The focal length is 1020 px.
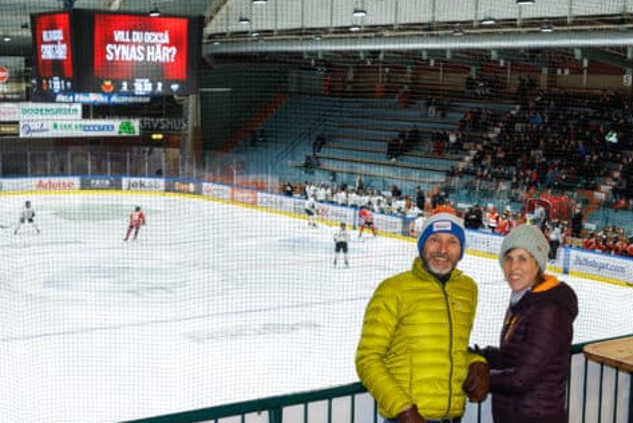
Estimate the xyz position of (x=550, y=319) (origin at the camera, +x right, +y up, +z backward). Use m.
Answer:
(0.75, -0.34, -3.17)

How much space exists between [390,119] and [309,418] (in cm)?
1889

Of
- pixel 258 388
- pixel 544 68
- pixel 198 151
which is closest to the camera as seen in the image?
pixel 258 388

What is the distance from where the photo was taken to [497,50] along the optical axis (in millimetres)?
18926

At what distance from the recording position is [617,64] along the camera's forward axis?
19.7m

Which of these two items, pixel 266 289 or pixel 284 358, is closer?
pixel 284 358

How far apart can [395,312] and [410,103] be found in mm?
19226

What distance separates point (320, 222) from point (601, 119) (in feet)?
22.5

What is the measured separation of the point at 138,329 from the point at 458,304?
35.4 ft

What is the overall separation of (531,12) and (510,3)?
44 cm

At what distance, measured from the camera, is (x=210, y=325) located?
1378 cm

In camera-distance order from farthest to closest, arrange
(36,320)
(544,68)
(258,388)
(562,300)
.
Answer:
(544,68) → (36,320) → (258,388) → (562,300)

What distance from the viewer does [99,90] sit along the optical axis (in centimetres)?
1448

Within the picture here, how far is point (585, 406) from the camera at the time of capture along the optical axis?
13.2ft

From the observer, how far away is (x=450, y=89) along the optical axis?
21940 mm

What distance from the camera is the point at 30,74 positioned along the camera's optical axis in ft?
99.1

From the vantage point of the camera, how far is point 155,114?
98.2 ft

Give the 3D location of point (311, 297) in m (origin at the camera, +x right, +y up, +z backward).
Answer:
(-0.07, -1.35, -15.88)

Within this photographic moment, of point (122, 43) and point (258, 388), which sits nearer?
point (258, 388)

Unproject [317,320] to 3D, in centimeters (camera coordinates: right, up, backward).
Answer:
(3, -151, -1409)

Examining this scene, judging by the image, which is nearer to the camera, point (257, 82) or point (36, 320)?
point (36, 320)

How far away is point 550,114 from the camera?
827 inches

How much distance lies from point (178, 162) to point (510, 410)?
26.5 metres
